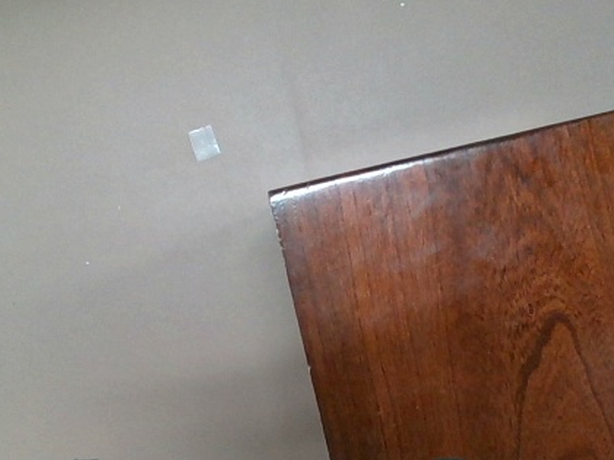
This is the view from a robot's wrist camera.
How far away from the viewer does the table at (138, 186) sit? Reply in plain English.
Depth: 55.4 cm.
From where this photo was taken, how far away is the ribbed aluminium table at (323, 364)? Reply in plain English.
I don't see a ribbed aluminium table.
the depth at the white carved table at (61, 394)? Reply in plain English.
I don't see a white carved table.
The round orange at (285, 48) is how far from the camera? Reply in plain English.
There isn't a round orange in this view.
